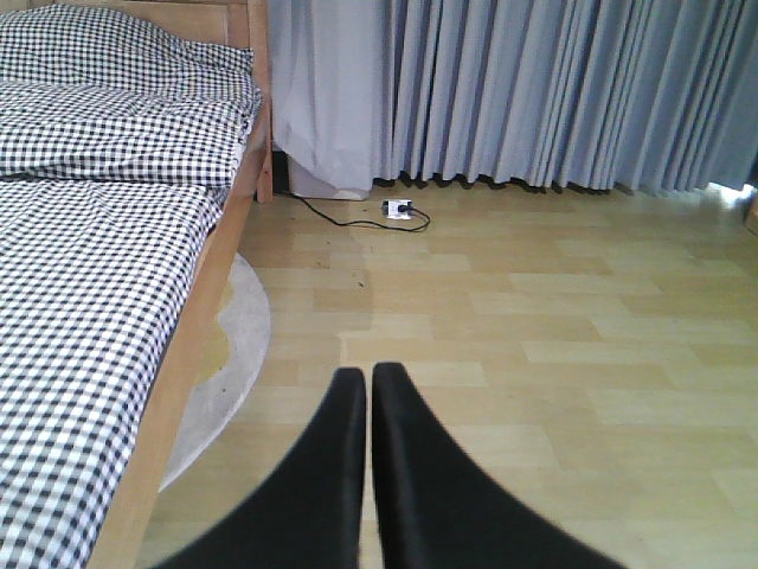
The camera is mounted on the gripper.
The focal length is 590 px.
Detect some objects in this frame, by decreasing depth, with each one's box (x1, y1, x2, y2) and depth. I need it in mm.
1. grey curtain: [270, 0, 758, 192]; 2434 mm
2. white power adapter: [383, 199, 413, 219]; 2359 mm
3. black power cable: [275, 191, 431, 232]; 2351 mm
4. wooden bed: [1, 0, 272, 569]; 2053 mm
5. round beige rug: [161, 255, 270, 490]; 1571 mm
6. black white checkered bedding: [0, 6, 259, 568]; 1295 mm

